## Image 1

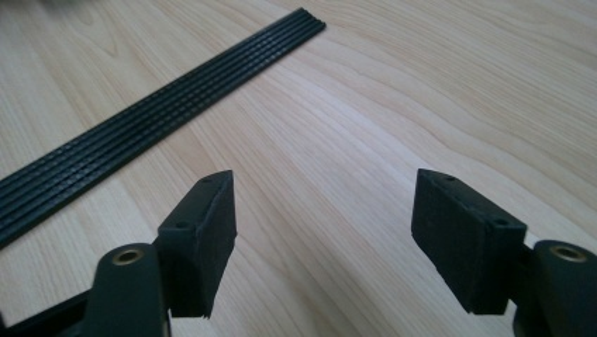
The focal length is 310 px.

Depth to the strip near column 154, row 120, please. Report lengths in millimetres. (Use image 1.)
The depth is 181 millimeters.
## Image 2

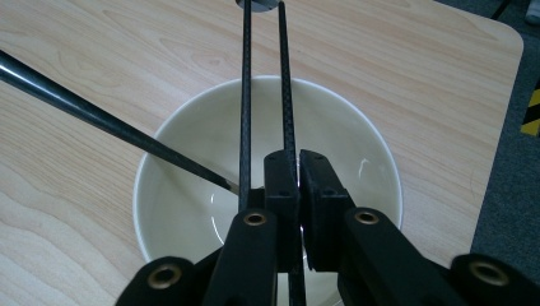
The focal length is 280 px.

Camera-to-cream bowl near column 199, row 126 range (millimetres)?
Close to 153 millimeters.
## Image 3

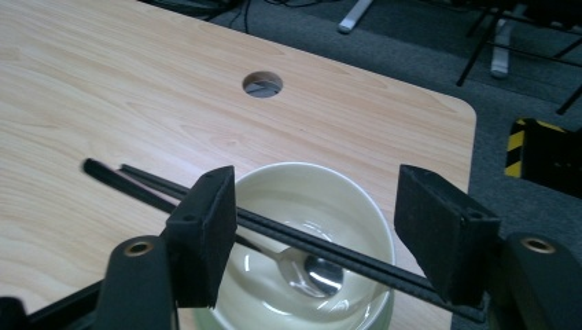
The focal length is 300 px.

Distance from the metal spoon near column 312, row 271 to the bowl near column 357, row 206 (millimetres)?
It's about 57 millimeters.
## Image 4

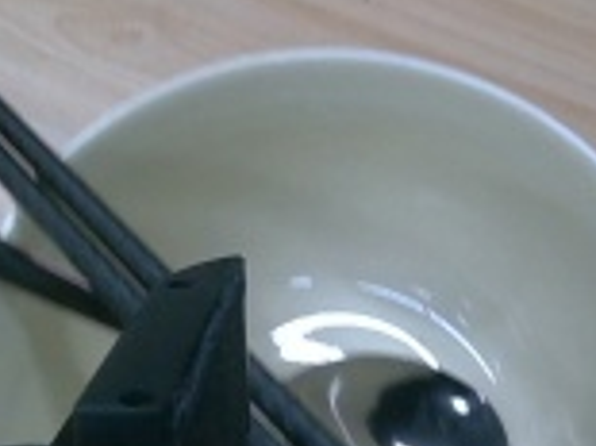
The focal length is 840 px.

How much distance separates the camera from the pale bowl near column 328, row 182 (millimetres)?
Roughly 182 millimeters.
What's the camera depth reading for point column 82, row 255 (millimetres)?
Point column 82, row 255 sits about 144 millimeters away.
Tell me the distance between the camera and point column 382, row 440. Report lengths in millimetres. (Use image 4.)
166 millimeters.
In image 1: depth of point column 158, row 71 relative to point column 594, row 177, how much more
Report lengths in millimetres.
Point column 158, row 71 is farther by 53 millimeters.
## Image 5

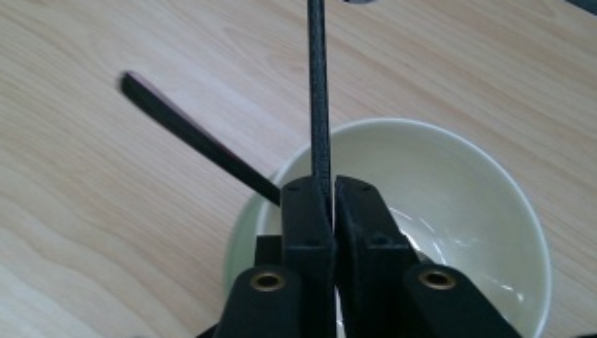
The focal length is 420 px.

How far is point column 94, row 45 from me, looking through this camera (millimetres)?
Estimated at 288 millimeters.
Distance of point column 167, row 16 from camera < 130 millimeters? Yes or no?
no
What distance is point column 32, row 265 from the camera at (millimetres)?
Around 226 millimeters.
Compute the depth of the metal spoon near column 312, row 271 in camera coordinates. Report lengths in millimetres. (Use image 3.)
Its depth is about 214 millimeters.
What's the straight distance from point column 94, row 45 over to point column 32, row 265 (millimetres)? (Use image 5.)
It comes to 151 millimeters.
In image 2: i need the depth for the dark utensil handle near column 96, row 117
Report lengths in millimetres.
It's roughly 117 millimeters from the lens.
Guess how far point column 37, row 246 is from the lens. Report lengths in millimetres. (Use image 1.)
Roughly 151 millimeters.
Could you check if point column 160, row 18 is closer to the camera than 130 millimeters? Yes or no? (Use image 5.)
no
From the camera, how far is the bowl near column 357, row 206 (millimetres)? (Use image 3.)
About 211 millimeters from the camera.
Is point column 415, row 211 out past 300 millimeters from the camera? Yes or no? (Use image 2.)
no
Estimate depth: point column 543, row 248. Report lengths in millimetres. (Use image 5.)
Depth: 176 millimeters.
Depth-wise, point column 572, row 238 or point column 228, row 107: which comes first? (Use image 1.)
The nearer one is point column 572, row 238.
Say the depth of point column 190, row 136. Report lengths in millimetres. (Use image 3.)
It's roughly 316 millimeters from the lens.
